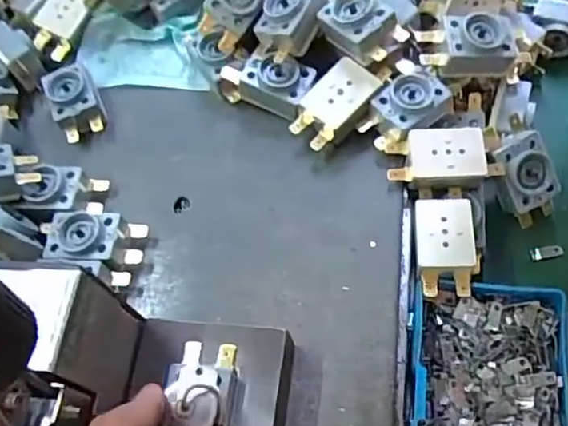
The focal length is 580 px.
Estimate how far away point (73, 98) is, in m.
0.338
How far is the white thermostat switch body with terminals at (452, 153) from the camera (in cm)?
29.9
